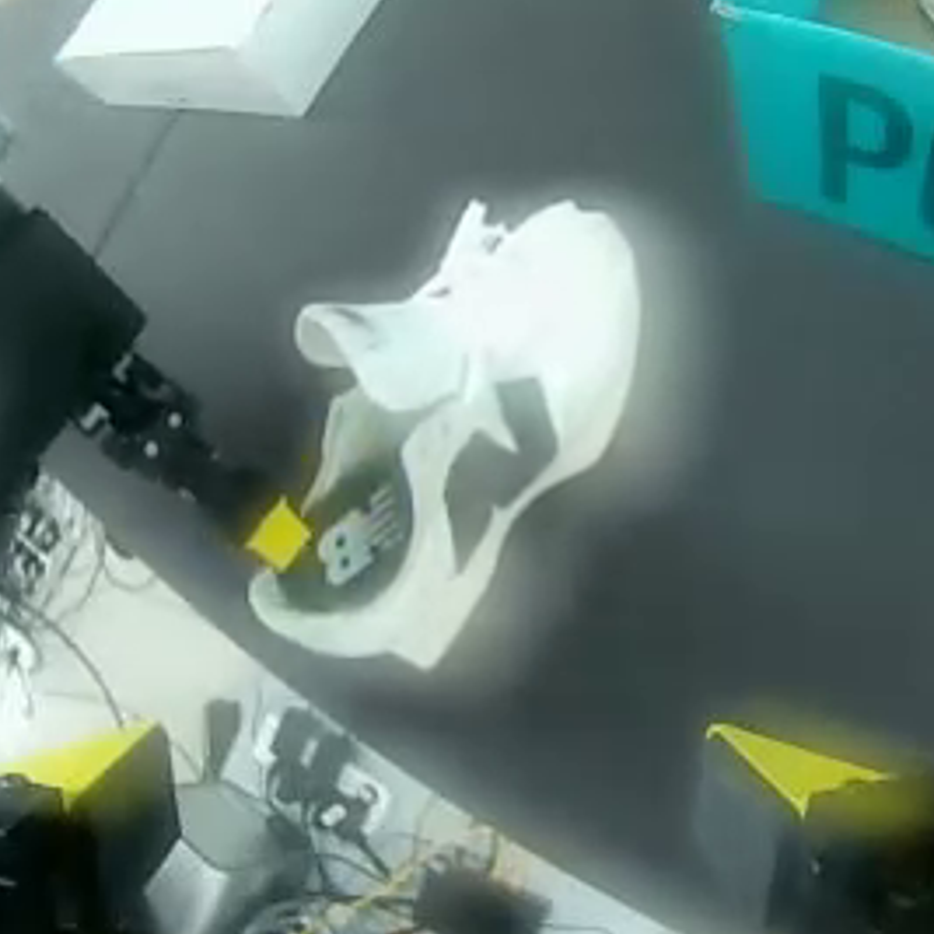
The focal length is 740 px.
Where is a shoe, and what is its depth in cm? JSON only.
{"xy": [487, 390], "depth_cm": 36.0}
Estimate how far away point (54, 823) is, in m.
0.078
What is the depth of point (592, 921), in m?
0.936
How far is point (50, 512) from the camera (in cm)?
179.5
